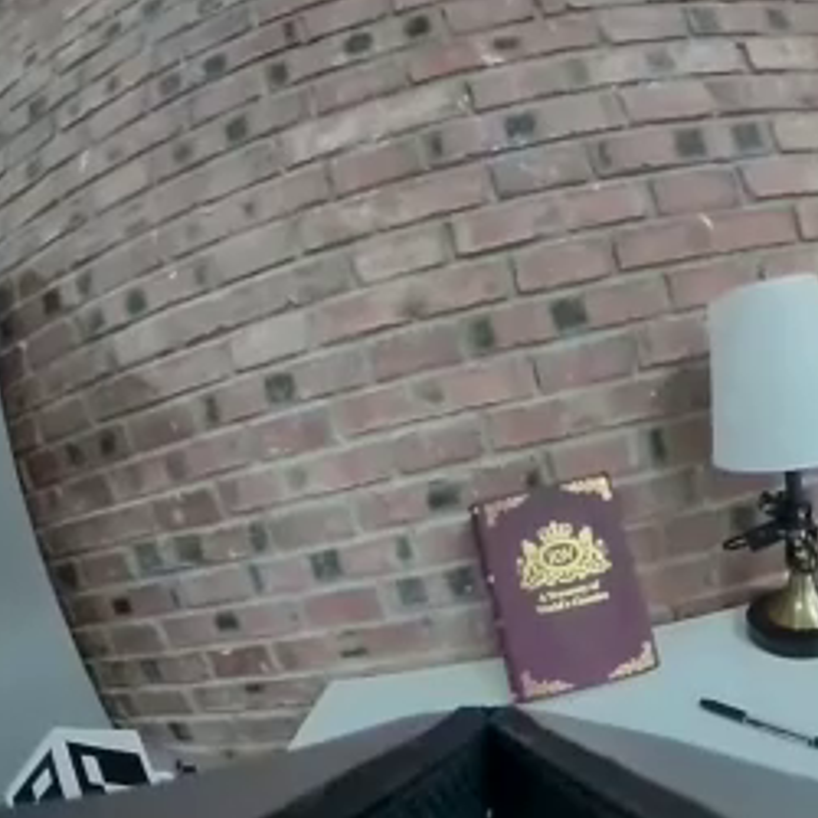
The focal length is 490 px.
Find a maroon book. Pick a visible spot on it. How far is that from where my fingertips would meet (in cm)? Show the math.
Where the fingertips would meet: pixel (453, 694), depth ≈ 10.7 cm
Maroon book: pixel (570, 613), depth ≈ 50.0 cm
Forward = object depth - fingertip depth = 50.0 - 10.7 = 39.3 cm
Right of the fingertips ≈ 9.8 cm
Down from the fingertips ≈ 10.5 cm
Distance = √(forward² + right² + down²) = √(39.3² + 9.8² + 10.5²) = 41.8 cm
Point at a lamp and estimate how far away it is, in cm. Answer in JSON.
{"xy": [790, 413], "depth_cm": 39.9}
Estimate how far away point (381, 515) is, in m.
0.600
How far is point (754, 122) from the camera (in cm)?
50.1
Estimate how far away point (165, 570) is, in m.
0.631
